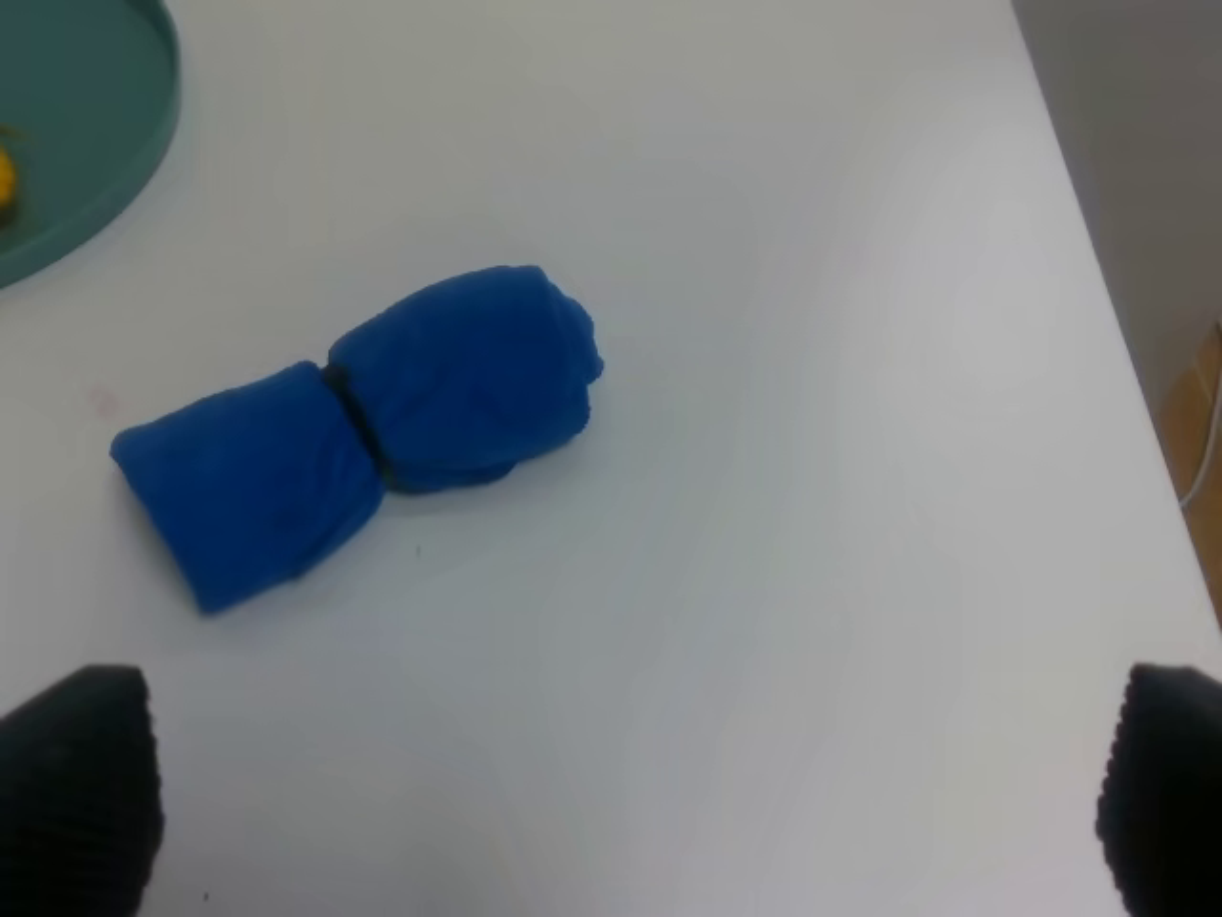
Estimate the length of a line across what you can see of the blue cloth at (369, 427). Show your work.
Actual span ≈ 15.6 cm
Edge pixels: (157, 528), (591, 323)
Span in the image = √((591 − 157)² + (528 − 323)²) = 480 px
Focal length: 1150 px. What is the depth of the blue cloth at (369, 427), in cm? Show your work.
Distance = focal length × actual span / span in the image = 1150 × 15.6 / 480 = 37.4 cm
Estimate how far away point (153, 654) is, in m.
0.384
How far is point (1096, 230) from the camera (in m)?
0.953
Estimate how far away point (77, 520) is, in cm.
41.1
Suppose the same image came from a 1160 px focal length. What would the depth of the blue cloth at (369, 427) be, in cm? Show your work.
Distance = focal length × actual span / span in the image = 1160 × 15.6 / 480 = 37.7 cm
